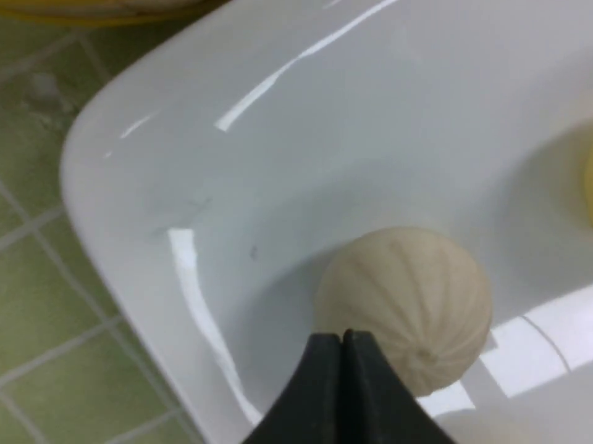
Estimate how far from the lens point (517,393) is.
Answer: It's roughly 19.8 cm from the lens.
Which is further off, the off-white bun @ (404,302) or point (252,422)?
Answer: Probably point (252,422).
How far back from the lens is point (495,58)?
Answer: That's 16.8 cm.
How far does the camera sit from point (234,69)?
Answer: Somewhere near 15.9 cm.
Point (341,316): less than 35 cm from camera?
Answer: Yes
